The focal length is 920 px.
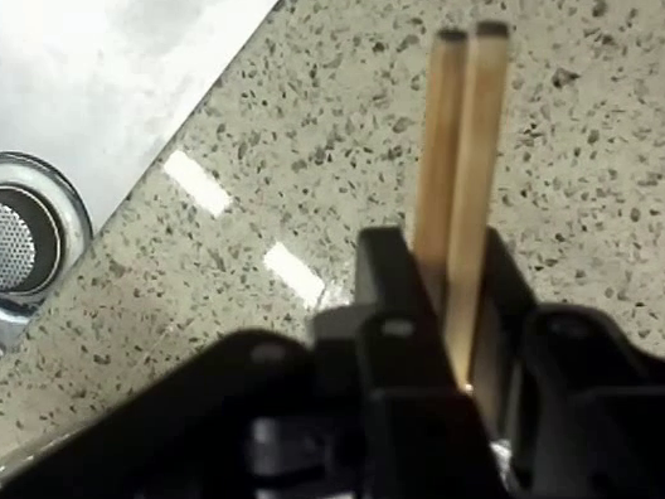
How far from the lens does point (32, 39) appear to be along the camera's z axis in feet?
1.800

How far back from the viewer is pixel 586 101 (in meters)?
0.328

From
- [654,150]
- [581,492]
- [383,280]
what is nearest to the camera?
[581,492]

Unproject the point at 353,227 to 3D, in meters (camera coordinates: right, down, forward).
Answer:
(0.008, -0.009, 0.360)

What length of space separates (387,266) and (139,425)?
6.1 cm

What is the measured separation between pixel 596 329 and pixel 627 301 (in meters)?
0.218

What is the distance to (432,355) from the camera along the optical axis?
0.127 metres

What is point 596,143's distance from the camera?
330 mm

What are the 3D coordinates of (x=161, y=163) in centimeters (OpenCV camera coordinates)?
(-7.0, -3.5, 37.4)

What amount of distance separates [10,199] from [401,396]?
500 millimetres

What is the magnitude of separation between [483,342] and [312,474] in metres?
0.047

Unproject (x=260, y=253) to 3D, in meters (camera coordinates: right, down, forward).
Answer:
(-0.030, 0.002, 0.372)

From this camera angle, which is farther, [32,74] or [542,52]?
[32,74]

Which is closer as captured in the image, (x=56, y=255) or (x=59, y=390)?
(x=59, y=390)

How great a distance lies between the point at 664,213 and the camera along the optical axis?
0.330 meters

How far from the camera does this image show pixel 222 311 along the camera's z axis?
0.382 metres

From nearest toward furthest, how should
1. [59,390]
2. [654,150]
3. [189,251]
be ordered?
[654,150] → [189,251] → [59,390]

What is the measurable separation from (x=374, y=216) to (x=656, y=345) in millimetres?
111

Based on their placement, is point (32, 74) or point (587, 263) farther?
point (32, 74)

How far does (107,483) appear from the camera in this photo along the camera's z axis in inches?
3.80

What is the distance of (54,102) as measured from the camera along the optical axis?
0.554m

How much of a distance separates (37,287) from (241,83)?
27.7 cm

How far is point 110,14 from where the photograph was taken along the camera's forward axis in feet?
1.744
